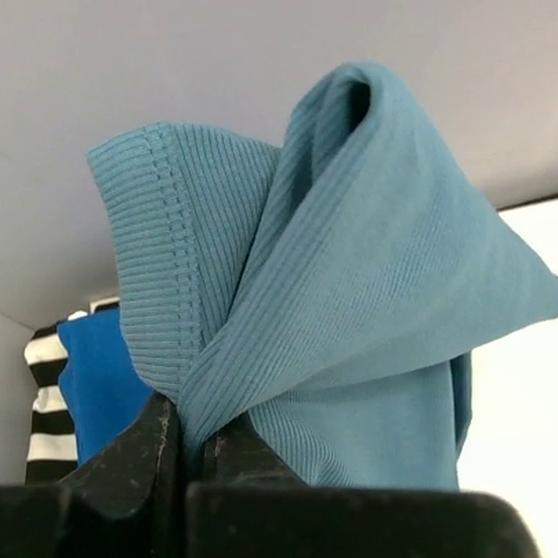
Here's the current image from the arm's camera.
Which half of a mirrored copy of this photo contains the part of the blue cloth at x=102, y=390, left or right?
Right
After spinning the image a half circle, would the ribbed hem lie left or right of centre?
Right
